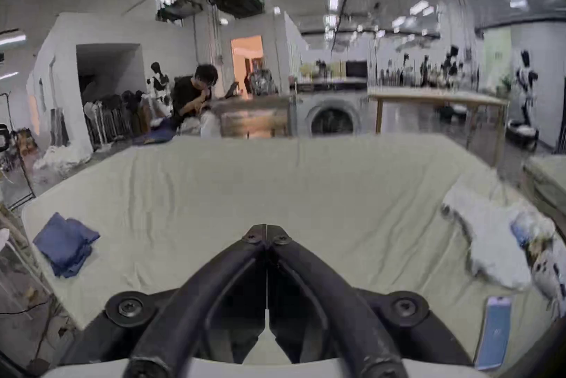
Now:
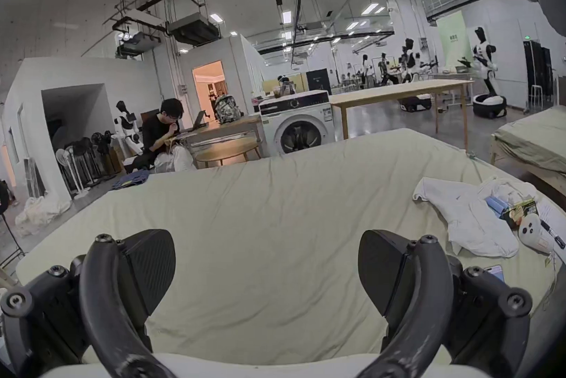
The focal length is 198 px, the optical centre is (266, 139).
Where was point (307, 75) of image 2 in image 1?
[346, 64]
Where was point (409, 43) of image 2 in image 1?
[454, 51]
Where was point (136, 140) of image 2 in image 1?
[167, 103]
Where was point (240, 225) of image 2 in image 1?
[259, 199]
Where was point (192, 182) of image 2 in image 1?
[216, 149]
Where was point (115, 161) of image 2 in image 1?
[143, 121]
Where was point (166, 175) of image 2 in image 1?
[191, 138]
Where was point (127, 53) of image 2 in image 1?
[167, 16]
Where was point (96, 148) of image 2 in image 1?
[125, 105]
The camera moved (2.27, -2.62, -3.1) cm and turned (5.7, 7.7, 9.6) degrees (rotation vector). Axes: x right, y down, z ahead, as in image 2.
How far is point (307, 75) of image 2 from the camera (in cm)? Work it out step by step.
Match in image 1: (346, 64)
Lens distortion: too large to triangulate
Estimated depth ≈ 785.5 cm
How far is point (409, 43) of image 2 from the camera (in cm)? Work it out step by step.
Match in image 1: (454, 51)
Lens distortion: too large to triangulate
Estimated depth ≈ 318.1 cm
